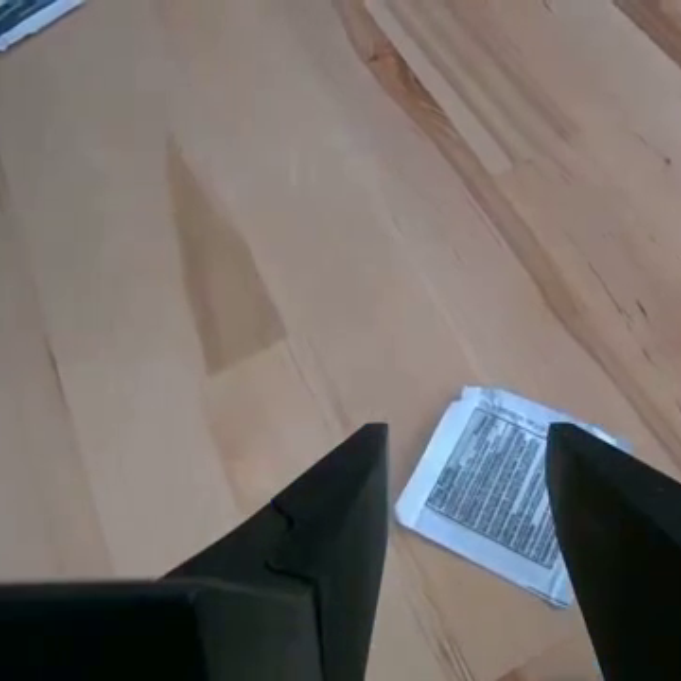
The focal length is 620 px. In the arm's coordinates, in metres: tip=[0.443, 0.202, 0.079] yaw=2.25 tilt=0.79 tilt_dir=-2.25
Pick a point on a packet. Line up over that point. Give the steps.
Packet: at (496, 494)
Where the gripper would land: (511, 509)
Gap right in the picture ≈ -0.005 m
Gap up in the picture ≈ 0.004 m
Picture right, in the arm's axes = (cos(yaw), sin(yaw)) = (cos(2.25), sin(2.25)) = (-0.628, 0.778)
Picture up, in the arm's axes = (-sin(yaw), cos(yaw)) = (-0.778, -0.628)
Move = gap right × picture right + gap up × picture up = -0.005 × (-0.628, 0.778) + 0.004 × (-0.778, -0.628) = (0.000, -0.006) m
Target = tip + move = (0.443, 0.202) + (0.000, -0.006) = (0.443, 0.196) m
Length of the move = √(0.000² + (-0.006)²) = 0.006 m
Lined up before the move (within 0.02 m)? 0.006 < 0.02, so yes
